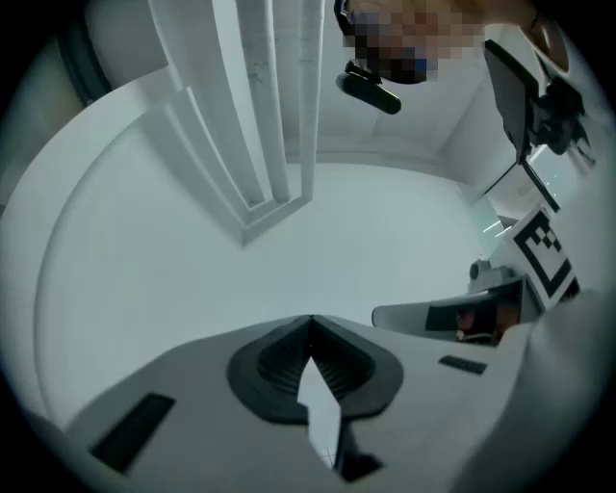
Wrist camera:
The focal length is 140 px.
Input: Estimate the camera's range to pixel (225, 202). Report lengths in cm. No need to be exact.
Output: 71
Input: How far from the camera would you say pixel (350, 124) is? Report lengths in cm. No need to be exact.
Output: 148
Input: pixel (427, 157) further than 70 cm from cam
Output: yes
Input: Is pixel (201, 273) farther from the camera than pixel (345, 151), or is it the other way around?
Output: pixel (345, 151)
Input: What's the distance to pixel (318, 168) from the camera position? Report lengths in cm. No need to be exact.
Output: 120
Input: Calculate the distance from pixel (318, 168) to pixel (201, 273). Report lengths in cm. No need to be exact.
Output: 118
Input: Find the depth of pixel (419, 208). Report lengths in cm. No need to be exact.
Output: 111
